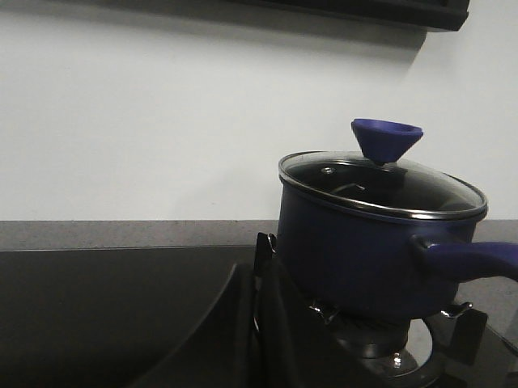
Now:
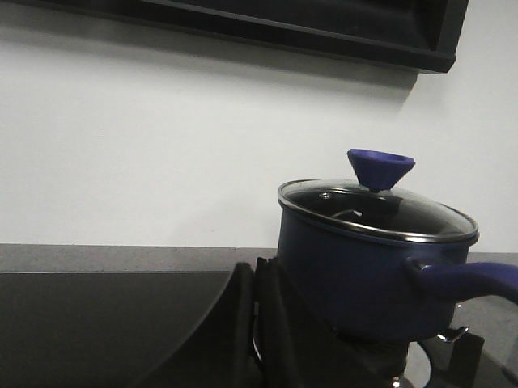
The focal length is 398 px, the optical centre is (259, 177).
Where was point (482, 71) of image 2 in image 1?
[495, 28]
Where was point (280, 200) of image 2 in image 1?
[280, 176]
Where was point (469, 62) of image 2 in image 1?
[482, 19]
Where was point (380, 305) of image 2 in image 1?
[383, 284]
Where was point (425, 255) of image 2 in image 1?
[431, 233]
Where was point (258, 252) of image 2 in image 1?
[260, 225]
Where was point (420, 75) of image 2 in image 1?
[429, 34]
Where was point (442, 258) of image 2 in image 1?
[448, 235]
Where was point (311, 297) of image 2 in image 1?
[312, 276]
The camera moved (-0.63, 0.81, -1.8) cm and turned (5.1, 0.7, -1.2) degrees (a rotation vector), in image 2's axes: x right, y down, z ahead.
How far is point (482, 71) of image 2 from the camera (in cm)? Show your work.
Match in image 1: (495, 28)
Lens distortion: small
Corrected for the turn = (495, 28) rotated by (-5.1, -0.7, 1.2) degrees = (485, 73)
Parallax in x = 485 − 482 = 3 px, too small to triangulate
Depth by eye ≈ 65.9 cm
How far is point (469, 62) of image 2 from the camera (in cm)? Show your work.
Match in image 1: (482, 19)
Lens distortion: small
Corrected for the turn = (482, 19) rotated by (-5.1, -0.7, 1.2) degrees = (472, 64)
Parallax in x = 472 − 469 = 3 px, too small to triangulate
Depth by eye ≈ 64.9 cm
